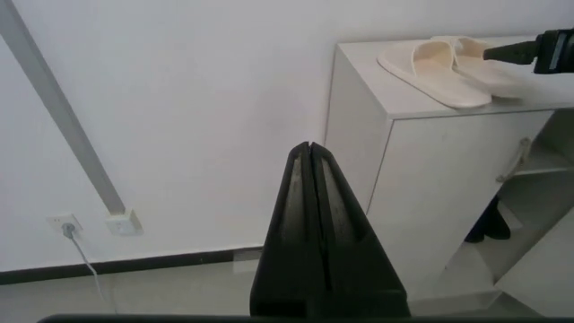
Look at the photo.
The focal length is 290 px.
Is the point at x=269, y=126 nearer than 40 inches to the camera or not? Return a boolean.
True

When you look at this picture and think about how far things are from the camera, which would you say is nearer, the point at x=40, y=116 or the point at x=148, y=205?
point at x=40, y=116

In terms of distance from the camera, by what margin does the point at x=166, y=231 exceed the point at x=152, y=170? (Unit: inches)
5.0

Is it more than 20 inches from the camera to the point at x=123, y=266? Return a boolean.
True

